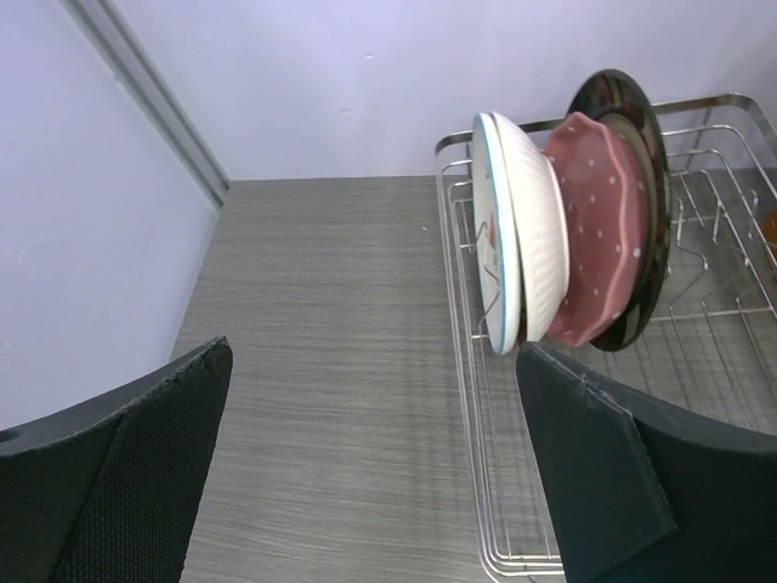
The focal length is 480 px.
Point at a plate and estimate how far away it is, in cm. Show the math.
Position in the image: (503, 321)
Edge pixels: (482, 113), (508, 351)
Apparent span = sqrt((508 - 482)**2 + (351 - 113)**2) = 239 px
True span ~ 17.8 cm
Distance = focal length * true span / apparent span = 480 * 17.8 / 239 = 35.7 cm
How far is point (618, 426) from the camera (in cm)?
8.9
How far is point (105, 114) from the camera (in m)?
0.47
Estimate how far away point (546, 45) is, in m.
0.44
